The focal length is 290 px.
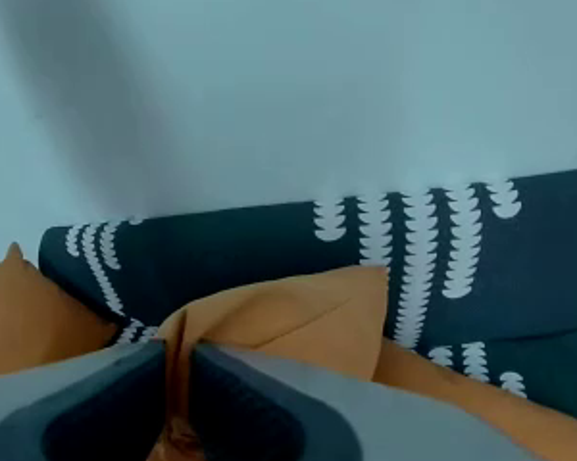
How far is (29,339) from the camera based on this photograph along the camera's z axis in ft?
1.53

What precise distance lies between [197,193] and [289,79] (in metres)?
0.26

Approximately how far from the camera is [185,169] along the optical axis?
1.540ft

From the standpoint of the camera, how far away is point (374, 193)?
18.64 inches

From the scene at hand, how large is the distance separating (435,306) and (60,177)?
0.77 metres

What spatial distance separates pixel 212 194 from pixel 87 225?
1.170 feet

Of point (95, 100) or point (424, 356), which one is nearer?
point (95, 100)

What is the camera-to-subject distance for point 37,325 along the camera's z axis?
49.0 centimetres

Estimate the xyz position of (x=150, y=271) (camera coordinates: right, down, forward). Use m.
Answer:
(-0.281, 0.094, 0.566)

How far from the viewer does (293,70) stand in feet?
1.15

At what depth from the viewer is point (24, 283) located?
1.641ft

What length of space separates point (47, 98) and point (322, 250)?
55.3 centimetres

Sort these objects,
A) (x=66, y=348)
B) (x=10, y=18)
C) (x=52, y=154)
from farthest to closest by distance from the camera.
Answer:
(x=66, y=348) → (x=52, y=154) → (x=10, y=18)

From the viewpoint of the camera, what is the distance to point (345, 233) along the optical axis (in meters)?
0.47

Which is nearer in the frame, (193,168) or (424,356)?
(193,168)

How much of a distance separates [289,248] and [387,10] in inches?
14.06

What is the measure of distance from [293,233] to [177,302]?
0.31 m

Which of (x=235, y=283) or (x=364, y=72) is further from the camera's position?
(x=235, y=283)

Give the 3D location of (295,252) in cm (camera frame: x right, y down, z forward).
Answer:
(1.1, 3.6, 49.1)

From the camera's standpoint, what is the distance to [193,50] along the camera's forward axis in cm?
32.9

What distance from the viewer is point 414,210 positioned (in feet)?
1.47

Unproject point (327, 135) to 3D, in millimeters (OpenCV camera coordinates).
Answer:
(59, -131, 415)

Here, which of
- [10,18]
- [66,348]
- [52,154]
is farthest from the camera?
[66,348]
